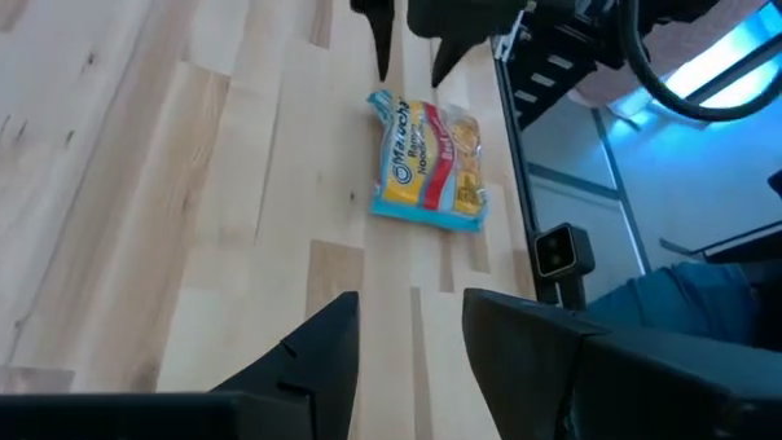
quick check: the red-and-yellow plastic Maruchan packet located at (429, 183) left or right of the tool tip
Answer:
Right, no doubt.
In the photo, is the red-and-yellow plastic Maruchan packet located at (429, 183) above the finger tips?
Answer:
Yes.
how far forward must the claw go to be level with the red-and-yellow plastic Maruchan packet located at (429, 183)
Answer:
It's 27.4 centimetres.
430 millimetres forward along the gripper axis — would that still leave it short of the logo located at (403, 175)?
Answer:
no
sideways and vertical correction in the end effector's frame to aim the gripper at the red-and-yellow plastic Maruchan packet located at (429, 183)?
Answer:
The gripper should go 4.1 centimetres to the right and 2.7 centimetres down.
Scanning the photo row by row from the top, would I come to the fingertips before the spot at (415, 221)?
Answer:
No.
